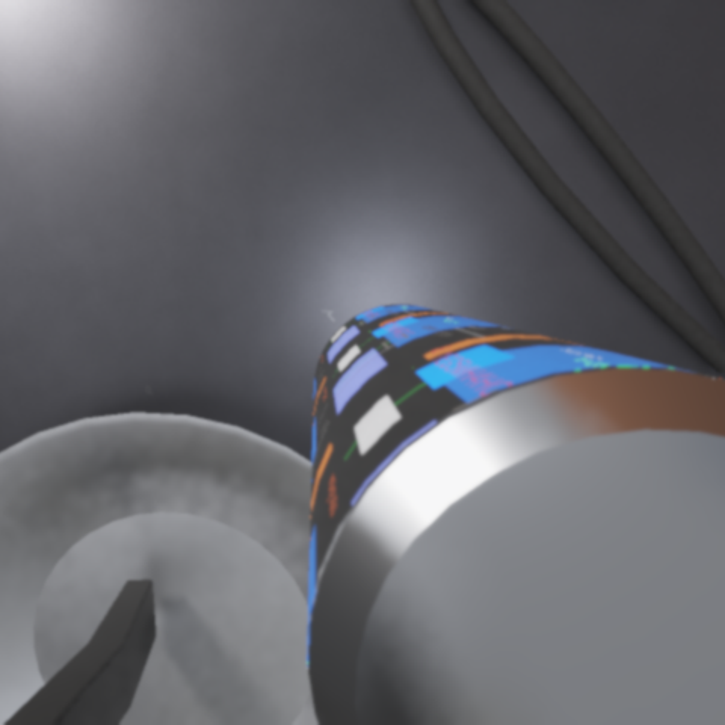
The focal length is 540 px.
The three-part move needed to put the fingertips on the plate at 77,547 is 7.5 centimeters left, 1.5 centimeters up and 1.1 centimeters forward.
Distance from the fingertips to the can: 15.2 centimeters.
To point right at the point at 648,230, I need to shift 10.8 centimeters right and 12.1 centimeters up.
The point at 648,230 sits 16.4 centimeters from the camera.
